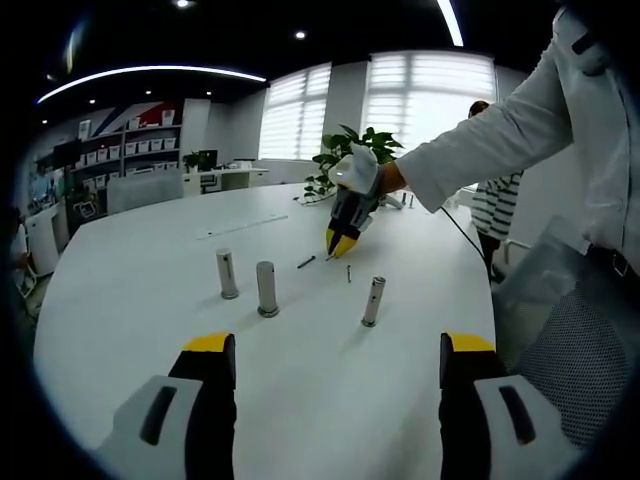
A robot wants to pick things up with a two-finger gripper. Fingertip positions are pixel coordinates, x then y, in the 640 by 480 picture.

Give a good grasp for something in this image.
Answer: [[248, 290], [283, 288]]

